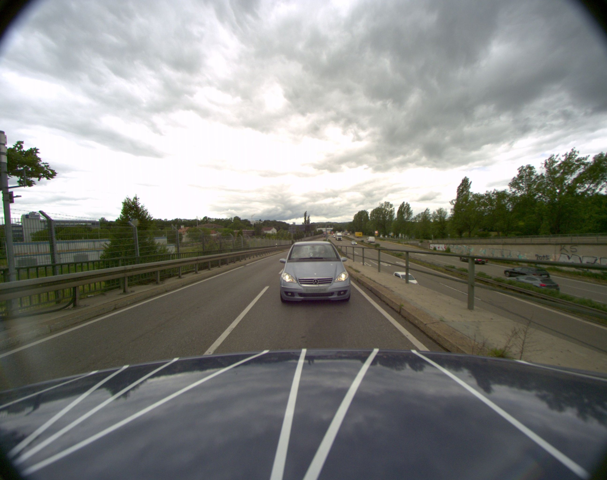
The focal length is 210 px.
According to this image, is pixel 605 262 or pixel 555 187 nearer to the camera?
pixel 605 262

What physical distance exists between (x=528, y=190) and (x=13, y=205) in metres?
64.8

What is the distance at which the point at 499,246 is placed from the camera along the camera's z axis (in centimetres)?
3859

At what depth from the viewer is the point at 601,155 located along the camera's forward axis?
36874 millimetres

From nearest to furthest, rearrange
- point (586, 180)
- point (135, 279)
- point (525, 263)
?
1. point (135, 279)
2. point (525, 263)
3. point (586, 180)

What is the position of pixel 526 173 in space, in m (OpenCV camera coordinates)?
(46.27, -14.46, 44.52)

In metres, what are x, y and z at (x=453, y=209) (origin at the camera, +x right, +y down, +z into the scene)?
(41.73, -9.31, 59.66)

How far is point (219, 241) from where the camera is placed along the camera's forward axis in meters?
14.9

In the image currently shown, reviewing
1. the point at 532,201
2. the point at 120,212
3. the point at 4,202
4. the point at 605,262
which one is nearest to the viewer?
the point at 4,202

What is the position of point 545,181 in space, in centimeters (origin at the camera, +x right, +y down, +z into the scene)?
(5252, -1315, 4641)

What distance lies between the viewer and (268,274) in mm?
11445

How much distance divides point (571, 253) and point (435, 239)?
4432 centimetres

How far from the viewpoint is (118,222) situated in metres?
10.5

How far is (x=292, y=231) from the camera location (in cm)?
7044

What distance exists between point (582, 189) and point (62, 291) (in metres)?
65.7

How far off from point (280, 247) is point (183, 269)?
27172 mm

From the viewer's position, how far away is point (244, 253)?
1769cm

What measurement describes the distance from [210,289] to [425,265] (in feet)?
119

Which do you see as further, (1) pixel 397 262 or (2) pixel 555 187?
(2) pixel 555 187

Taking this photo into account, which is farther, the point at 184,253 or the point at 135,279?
the point at 184,253

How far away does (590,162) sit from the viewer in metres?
37.4

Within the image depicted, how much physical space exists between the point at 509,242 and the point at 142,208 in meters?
50.4

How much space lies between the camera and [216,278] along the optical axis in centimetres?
1049
